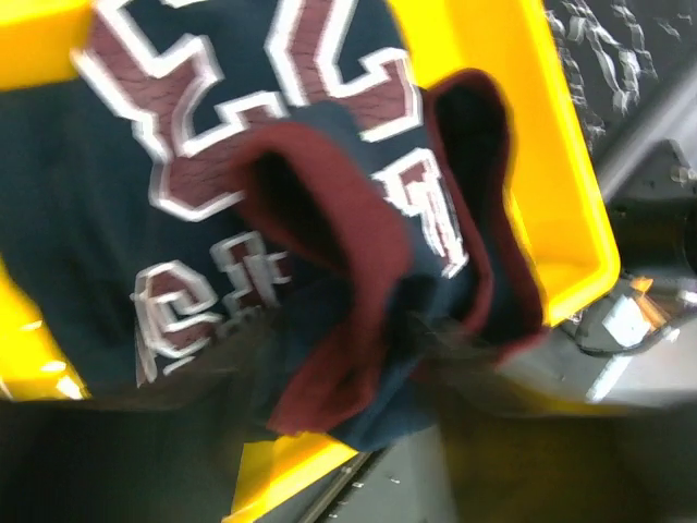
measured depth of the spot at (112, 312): 21.3 centimeters.
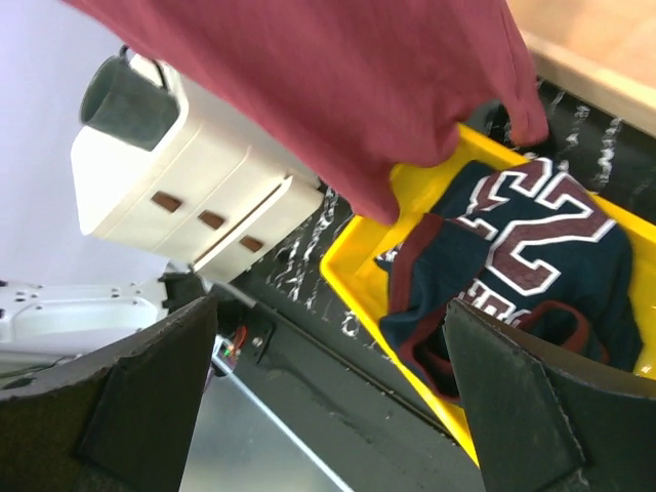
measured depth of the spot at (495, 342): 9.9 centimeters.
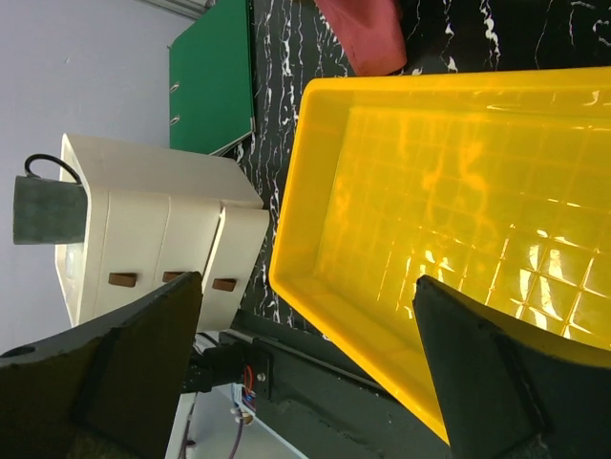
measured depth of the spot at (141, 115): 84.4 centimeters.
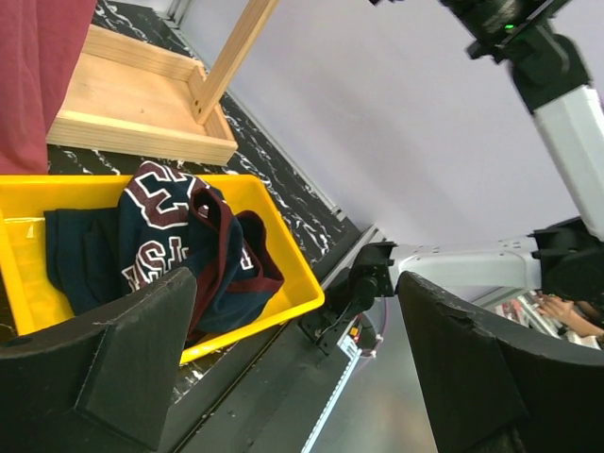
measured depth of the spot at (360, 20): 74.6 centimeters.
